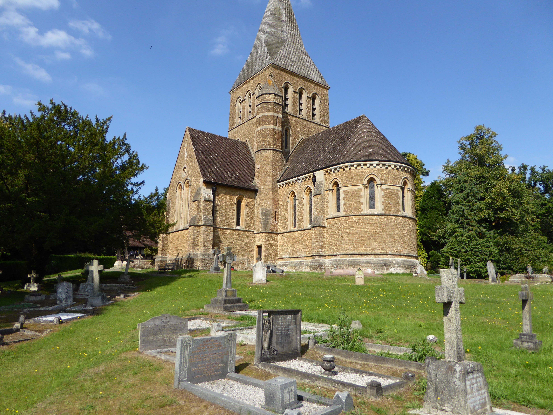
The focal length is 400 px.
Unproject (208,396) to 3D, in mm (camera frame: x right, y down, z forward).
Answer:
(-977, 2713, 5703)

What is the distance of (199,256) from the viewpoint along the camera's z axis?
1097 inches

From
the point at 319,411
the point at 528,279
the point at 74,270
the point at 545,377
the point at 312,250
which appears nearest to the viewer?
the point at 319,411

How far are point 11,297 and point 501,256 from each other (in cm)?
3533

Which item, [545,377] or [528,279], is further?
[528,279]

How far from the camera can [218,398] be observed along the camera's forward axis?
5.52 meters

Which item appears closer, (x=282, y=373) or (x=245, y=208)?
(x=282, y=373)

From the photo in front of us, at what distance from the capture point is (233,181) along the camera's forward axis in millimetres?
30781

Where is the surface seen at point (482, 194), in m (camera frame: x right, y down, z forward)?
(18.43, -1.20, 35.69)

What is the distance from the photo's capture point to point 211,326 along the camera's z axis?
1009cm

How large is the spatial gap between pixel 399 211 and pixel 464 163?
665 inches

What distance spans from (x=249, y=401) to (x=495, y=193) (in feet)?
118

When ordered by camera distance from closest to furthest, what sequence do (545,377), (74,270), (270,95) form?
(545,377), (270,95), (74,270)

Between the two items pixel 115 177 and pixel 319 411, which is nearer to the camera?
pixel 319 411

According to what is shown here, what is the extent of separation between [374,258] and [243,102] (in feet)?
66.4

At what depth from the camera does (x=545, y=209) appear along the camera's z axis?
159ft

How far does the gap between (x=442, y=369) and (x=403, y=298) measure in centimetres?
992

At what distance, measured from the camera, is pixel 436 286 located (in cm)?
513

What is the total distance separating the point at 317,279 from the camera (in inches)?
840

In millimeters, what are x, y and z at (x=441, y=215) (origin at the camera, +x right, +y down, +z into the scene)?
(16409, 770, 39594)

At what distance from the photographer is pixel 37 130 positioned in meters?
20.1

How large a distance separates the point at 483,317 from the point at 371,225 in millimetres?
14404

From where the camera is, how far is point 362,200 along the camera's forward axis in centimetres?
2556
